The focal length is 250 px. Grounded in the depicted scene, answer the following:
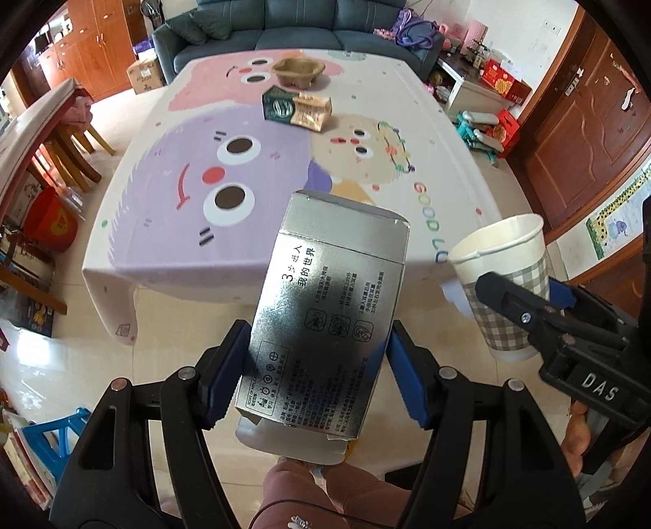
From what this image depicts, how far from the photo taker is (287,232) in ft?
0.359

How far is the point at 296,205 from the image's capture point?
0.113 metres

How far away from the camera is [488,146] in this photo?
4.813ft

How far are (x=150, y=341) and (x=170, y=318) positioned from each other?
0.467 ft

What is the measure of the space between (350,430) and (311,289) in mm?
64

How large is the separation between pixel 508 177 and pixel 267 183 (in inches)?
83.45

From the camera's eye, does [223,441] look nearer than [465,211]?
No

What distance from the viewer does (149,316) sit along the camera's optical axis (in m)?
0.872

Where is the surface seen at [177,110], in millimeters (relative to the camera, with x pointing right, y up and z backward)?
(-298, 308, -398)

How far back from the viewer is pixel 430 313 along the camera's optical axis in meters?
0.950

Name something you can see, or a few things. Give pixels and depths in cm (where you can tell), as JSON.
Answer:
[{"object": "table", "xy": [366, 122], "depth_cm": 40.8}, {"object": "silver carton", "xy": [326, 313], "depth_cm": 10.0}, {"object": "pulp cup tray", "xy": [299, 71]}]

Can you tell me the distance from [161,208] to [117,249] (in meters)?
0.088

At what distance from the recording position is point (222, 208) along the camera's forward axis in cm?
30.6

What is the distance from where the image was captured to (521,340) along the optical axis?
0.490 feet

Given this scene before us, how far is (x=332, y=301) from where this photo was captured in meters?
0.101

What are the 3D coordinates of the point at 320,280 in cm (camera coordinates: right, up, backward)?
(0.0, -1.0, -10.4)

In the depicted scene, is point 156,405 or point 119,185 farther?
point 119,185

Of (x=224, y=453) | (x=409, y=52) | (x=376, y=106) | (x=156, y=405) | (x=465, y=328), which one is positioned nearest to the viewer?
(x=156, y=405)
